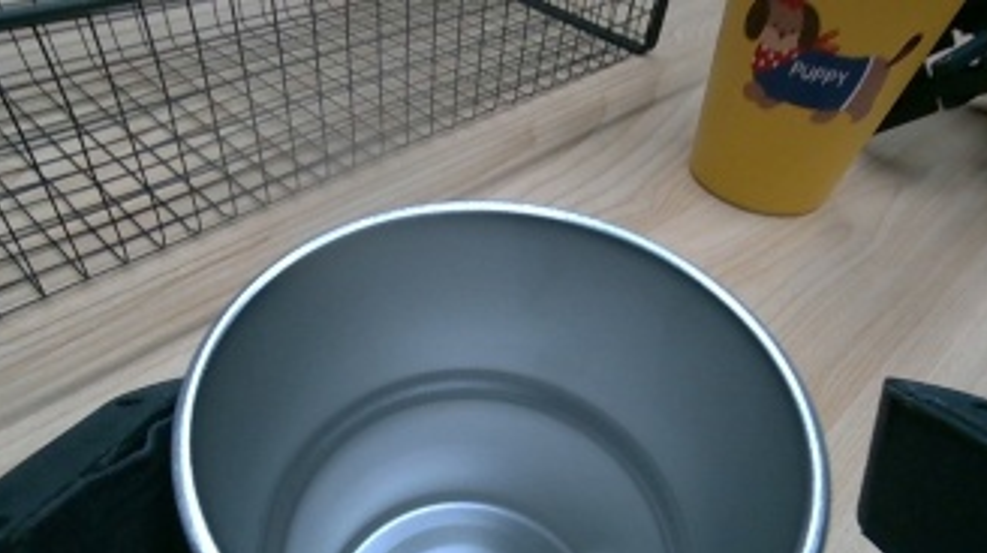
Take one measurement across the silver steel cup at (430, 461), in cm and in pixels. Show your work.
Real size ≈ 7.3 cm
Endpoints: (173, 461), (823, 461)
Apparent size = 823 − 173 = 650 px
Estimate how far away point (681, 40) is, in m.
0.380
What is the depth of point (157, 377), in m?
0.185
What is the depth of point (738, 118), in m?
0.244
